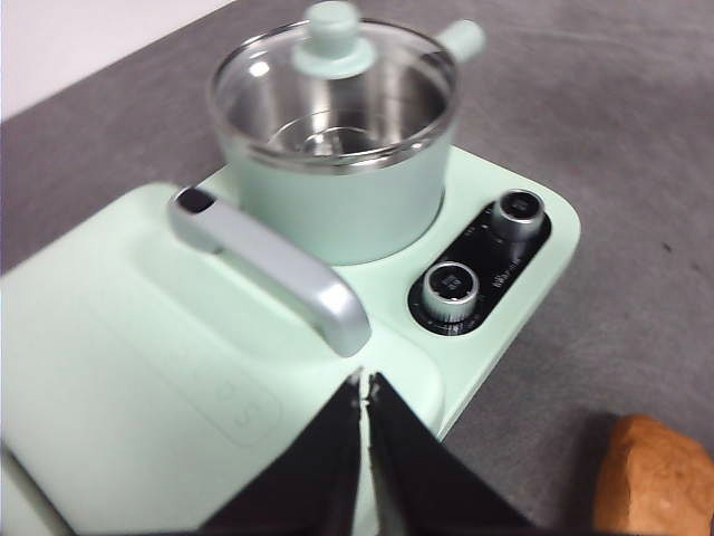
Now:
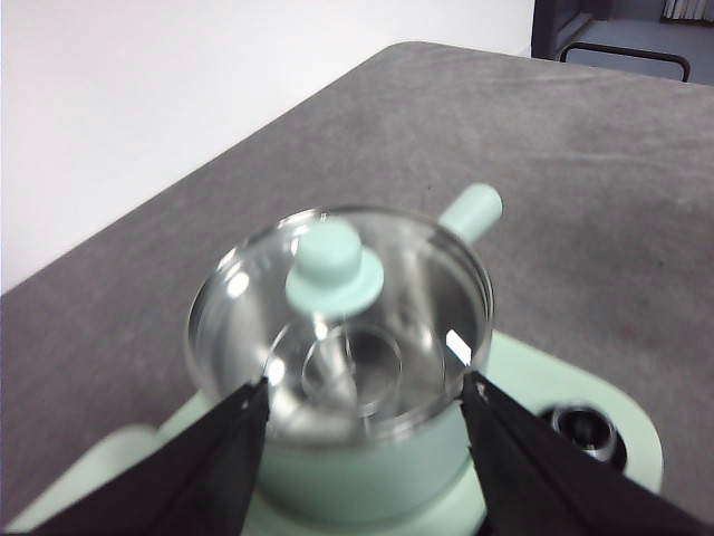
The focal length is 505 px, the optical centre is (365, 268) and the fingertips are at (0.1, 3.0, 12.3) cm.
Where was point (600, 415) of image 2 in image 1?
[535, 198]
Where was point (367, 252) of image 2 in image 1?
[361, 39]
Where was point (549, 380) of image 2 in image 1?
[499, 182]
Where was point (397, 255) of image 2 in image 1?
[386, 66]
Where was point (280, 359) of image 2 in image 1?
[284, 144]
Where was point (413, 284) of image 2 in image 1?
[397, 95]
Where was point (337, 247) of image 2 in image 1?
[337, 20]
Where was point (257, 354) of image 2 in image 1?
[266, 134]
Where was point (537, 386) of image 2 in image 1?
[487, 187]
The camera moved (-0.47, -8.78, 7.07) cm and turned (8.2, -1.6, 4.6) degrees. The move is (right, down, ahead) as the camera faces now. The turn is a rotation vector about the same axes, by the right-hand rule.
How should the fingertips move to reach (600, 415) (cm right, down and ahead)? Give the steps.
Match in image 1: (535, 198)
Lens distortion: small
Corrected for the turn = (535, 198) rotated by (-8.2, 1.6, -4.6) degrees = (546, 256)
Shift in y = 256 - 415 = -159 px
Pixels from centre = 256 - 268 = -12 px
Depth = (focal length × move down - pixels from centre × move ahead) / shift = (505 × (-8.78) - (-12) × 7.07) / (-159) = (-4433.9 - (-84.84)) / (-159) = -4349.06 / (-159) = 27.4 cm
Right of the camera ≈ 12.6 cm
Down from the camera ≈ 7.9 cm
From the fingertips = (right, down, depth) - fingertips = (12.6, 7.9, 27.4) - (0.1, 3.0, 12.3) = (12.5, 4.9, 15.1) cm
If I closed now, would that point be between the fingertips? no
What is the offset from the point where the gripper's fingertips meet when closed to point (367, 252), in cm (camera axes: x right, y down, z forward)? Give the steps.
Match in image 1: (361, 39)
Lens distortion: small
Corrected for the turn = (361, 39) rotated by (-8.2, 1.6, -4.6) degrees = (360, 122)
Shift in y = 122 - 252 = -130 px
Pixels from centre = 122 - 268 = -146 px
Depth = (focal length × move down - pixels from centre × move ahead) / shift = (505 × (-8.78) - (-146) × 7.07) / (-130) = (-4433.9 - (-1032.22)) / (-130) = -3401.68 / (-130) = 26.2 cm
Right of the camera = (x - centre x) × depth / focal length = (367 - 365) × 26.2 / 505 = 0.1 cm
Down from the camera = (y - centre y) × depth / focal length = (252 - 268) × 26.2 / 505 = -0.8 cm
From the fingertips = (right, down, depth) - fingertips = (0.1, -0.8, 26.2) - (0.1, 3.0, 12.3) = (0.0, -3.8, 13.9) cm
If I closed now, would that point be between the fingertips? no
